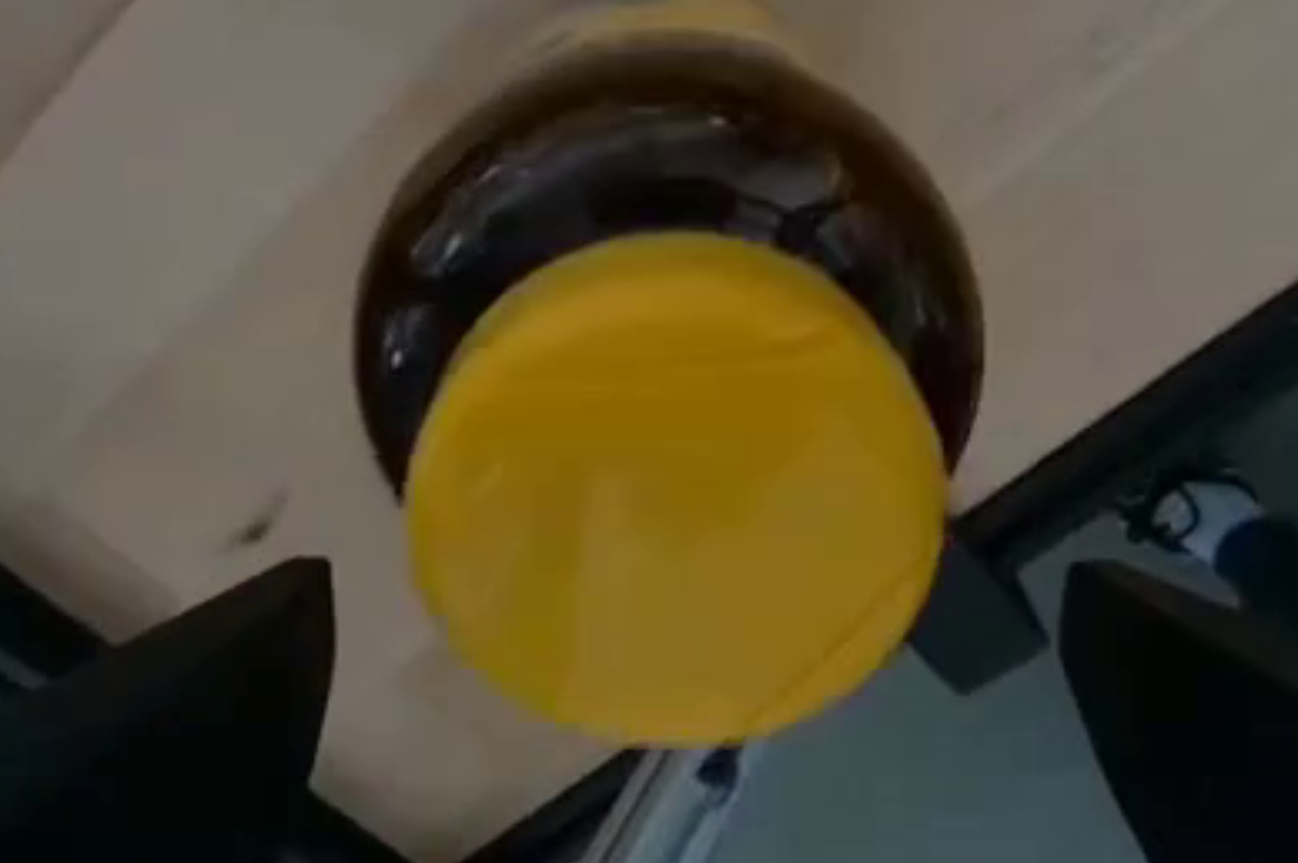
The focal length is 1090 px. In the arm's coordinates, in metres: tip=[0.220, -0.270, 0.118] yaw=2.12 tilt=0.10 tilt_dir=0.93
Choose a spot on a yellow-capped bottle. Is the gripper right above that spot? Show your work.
Yellow-capped bottle: pixel (670, 362)
Going straight down, the gripper lands at: (716, 615)
Gap right in the picture: about -0.007 m
Gap up in the picture: about 0.031 m
Picture right, in the arm's axes = (cos(yaw), sin(yaw)) = (cos(2.12), sin(2.12)) = (-0.522, 0.853)
Picture up, in the arm's axes = (-sin(yaw), cos(yaw)) = (-0.853, -0.522)
Move = gap right * picture right + gap up * picture up = -0.007 * (-0.522, 0.853) + 0.031 * (-0.853, -0.522) = (-0.023, -0.022) m
Target = tip + move = (0.220, -0.270) + (-0.023, -0.022) = (0.197, -0.292) m
Distance to move = sqrt((-0.023)^2 + (-0.022)^2) = 0.032 m
Lined up (within 0.02 m)? 0.032 >= 0.02, so no
